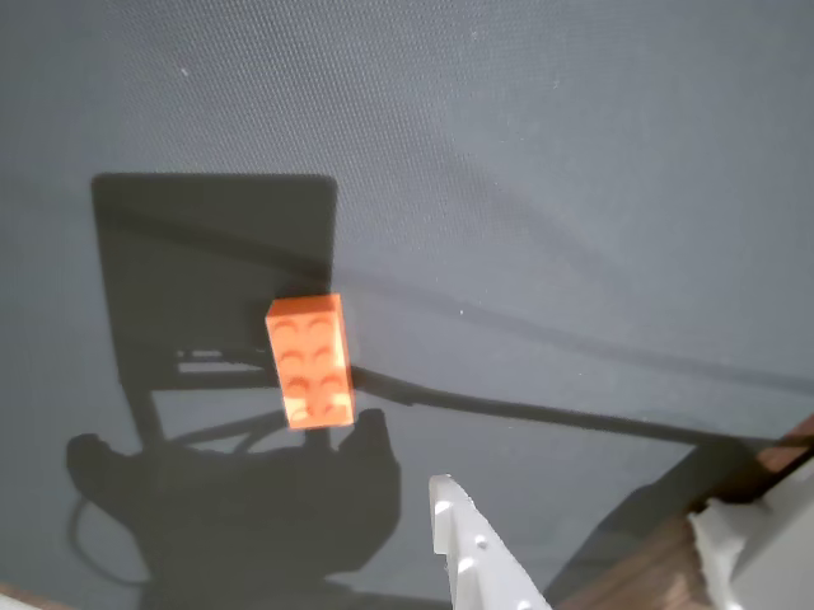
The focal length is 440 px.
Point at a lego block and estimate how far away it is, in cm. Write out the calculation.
Pixel: (307, 324)
Endpoints: (301, 298), (319, 425)
Size in pixels = sqrt((319 - 301)^2 + (425 - 298)^2) = 128 px
Real size: about 3.3 cm
Distance from the camera = focal length * real size / size in pixels = 440 * 3.3 / 128 = 11.3 cm
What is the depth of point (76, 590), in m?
0.166
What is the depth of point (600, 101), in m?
0.096
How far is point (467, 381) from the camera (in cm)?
12.4
